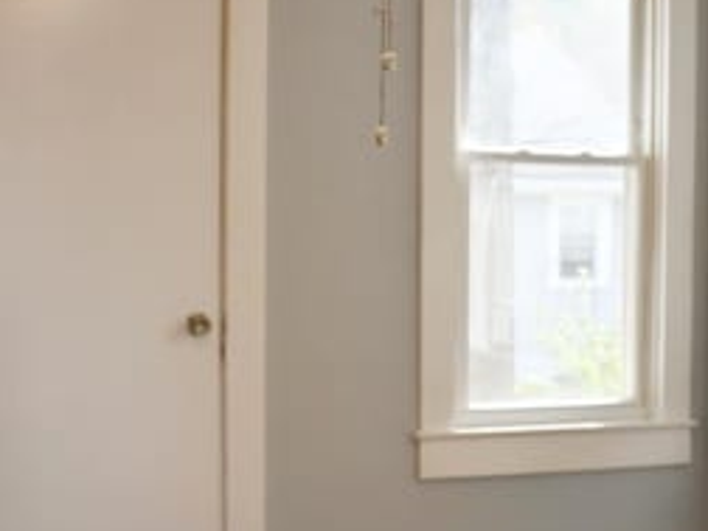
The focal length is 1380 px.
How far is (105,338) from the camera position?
383 centimetres

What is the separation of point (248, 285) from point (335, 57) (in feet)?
2.29

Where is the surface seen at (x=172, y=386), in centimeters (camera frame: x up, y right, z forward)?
(-34, -50, 388)

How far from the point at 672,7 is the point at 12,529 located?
8.19 feet

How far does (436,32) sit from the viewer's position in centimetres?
406

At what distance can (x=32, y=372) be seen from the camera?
12.4 ft

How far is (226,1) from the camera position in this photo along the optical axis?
3.90 m

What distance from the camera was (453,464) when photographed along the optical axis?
4.09 metres

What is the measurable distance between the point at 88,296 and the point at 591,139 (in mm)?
1608

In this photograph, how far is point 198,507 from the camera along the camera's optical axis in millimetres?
3902

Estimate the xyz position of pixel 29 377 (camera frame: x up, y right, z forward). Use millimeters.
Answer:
(-302, -861, 3775)

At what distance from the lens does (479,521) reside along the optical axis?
4143 millimetres

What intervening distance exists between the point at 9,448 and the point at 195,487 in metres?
0.51

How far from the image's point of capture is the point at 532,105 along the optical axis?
421 centimetres

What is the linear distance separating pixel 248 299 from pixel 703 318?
4.90ft

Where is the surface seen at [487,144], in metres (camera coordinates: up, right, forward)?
(0.37, 0.41, 4.17)

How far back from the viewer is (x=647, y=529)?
432 cm

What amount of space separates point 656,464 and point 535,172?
101cm
